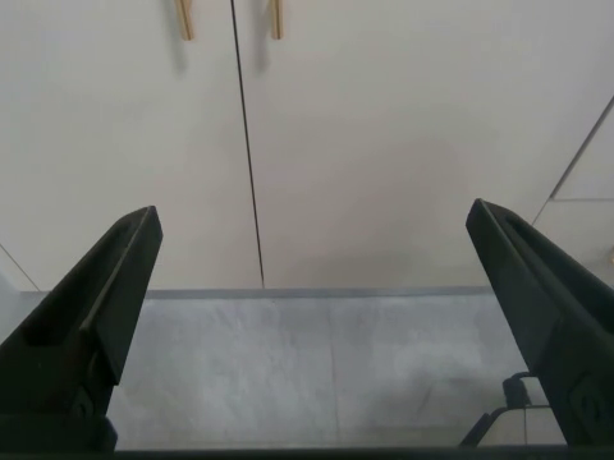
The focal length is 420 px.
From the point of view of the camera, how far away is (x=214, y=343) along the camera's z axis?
2.369ft

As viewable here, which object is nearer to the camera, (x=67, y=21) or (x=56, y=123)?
(x=67, y=21)

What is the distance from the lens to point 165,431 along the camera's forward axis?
2.082 feet

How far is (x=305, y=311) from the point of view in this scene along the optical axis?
77.3cm

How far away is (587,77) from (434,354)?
47.8 cm

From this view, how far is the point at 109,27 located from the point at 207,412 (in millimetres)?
551

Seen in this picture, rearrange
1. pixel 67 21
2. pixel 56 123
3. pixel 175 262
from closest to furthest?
1. pixel 67 21
2. pixel 56 123
3. pixel 175 262

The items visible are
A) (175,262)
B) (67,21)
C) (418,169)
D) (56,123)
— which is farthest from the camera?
(175,262)

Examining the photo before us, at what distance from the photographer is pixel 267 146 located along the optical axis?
0.468 m

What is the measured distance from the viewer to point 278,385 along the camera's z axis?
0.685 meters

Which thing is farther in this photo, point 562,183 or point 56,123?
point 562,183

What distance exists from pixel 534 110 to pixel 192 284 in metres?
0.511

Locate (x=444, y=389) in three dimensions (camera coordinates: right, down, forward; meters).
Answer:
(0.224, 0.261, 0.697)

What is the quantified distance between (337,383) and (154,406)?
0.296 metres

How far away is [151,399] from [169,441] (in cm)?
7.2

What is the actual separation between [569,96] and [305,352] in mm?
521

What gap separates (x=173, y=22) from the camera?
36.2 centimetres

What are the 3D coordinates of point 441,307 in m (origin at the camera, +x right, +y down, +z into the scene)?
(0.249, 0.144, 0.795)

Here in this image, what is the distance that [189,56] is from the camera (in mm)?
386

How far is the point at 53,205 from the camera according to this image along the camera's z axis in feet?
1.688

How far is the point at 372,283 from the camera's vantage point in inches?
26.87

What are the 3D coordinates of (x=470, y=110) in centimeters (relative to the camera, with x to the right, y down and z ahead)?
(17.0, -12.6, 45.1)

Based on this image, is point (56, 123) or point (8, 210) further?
point (8, 210)
